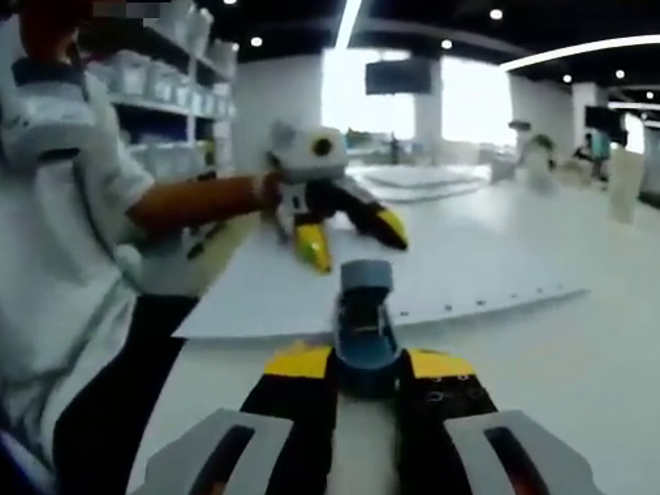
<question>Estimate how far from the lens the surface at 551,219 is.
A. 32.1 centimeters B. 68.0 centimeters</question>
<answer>A.</answer>
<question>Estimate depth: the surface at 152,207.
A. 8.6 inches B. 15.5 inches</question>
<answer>B.</answer>
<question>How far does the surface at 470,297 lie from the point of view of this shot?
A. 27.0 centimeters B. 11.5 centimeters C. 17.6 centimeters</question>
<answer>C.</answer>
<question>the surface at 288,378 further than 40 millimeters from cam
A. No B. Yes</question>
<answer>B.</answer>
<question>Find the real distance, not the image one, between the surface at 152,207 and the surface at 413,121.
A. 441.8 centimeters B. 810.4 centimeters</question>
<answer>A.</answer>
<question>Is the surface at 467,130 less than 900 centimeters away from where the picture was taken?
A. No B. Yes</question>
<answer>B.</answer>
